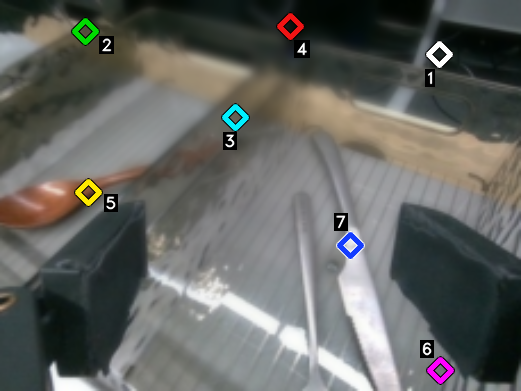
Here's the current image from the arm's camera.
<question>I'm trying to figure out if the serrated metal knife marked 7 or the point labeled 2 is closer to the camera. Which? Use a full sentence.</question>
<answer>From the camera's viewpoint, the closer of the serrated metal knife marked 7 and the point labeled 2 is the serrated metal knife marked 7.</answer>
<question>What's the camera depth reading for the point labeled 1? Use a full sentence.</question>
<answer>The point labeled 1 appears at a camera distance of 1582 mm.</answer>
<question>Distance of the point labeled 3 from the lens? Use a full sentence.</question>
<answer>The depth of the point labeled 3 is 240 mm.</answer>
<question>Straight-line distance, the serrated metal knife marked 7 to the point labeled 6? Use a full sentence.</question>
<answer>Taking depth into account, the serrated metal knife marked 7 and the point labeled 6 are 84 mm apart.</answer>
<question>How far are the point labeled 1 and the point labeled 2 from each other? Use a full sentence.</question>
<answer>Going straight from the point labeled 1 to the point labeled 2 covers 1641 mm.</answer>
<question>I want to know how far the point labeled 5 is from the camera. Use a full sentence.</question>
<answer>The z-distance from the camera to the point labeled 5 is 263 mm.</answer>
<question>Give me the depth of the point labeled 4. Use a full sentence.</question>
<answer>Measured from the camera, the point labeled 4 is 1565 mm away.</answer>
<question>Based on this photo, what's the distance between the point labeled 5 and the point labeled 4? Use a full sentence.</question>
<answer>The point labeled 4 lies at a distance from the point labeled 5 of about 1520 mm.</answer>
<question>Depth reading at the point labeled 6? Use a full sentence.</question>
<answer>Relative to the camera, the point labeled 6 sits at a depth of 194 mm.</answer>
